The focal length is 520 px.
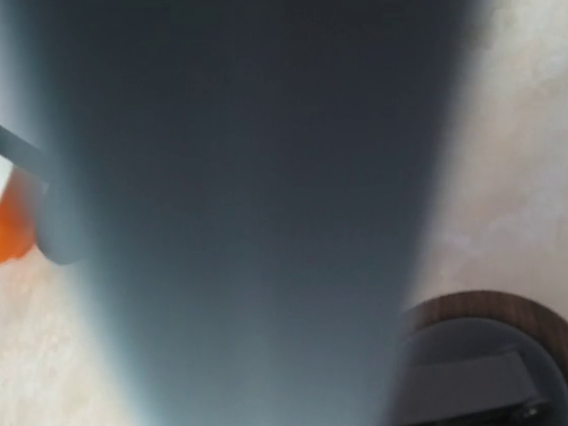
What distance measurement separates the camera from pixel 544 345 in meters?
0.15

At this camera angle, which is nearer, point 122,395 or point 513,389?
point 513,389

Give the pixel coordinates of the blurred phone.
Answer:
(249,211)

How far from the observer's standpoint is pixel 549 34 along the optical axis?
211mm

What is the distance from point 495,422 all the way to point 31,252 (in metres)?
0.40

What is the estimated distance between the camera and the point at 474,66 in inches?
8.98

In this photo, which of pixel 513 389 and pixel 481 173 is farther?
pixel 481 173

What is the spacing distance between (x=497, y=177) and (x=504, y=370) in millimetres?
80

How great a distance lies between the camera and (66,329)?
1.073 feet

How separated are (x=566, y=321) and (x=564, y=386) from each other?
0.02 metres

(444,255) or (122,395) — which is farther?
(122,395)

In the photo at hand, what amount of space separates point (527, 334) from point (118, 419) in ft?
0.67

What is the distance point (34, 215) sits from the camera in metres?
0.40

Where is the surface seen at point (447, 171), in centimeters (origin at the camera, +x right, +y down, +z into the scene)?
(6.8, -1.7, 21.0)

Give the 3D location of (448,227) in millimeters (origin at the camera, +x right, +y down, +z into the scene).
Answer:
(64, 6, 197)

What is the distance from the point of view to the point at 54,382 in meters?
0.31

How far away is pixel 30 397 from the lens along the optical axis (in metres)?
0.32

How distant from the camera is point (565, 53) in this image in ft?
0.66
